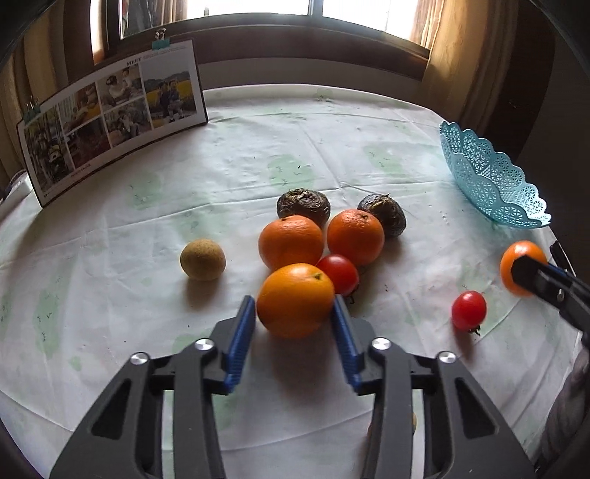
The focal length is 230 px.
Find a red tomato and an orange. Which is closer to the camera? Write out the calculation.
Red tomato: at (340, 273), depth ≈ 12.5 cm
Orange: at (295, 299), depth ≈ 10.1 cm
Comparison: 10.1 < 12.5
Closer: orange
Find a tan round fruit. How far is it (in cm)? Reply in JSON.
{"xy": [202, 259], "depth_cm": 12.7}
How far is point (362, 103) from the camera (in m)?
0.387
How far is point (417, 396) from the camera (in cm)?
10.1
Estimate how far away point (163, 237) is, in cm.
15.7
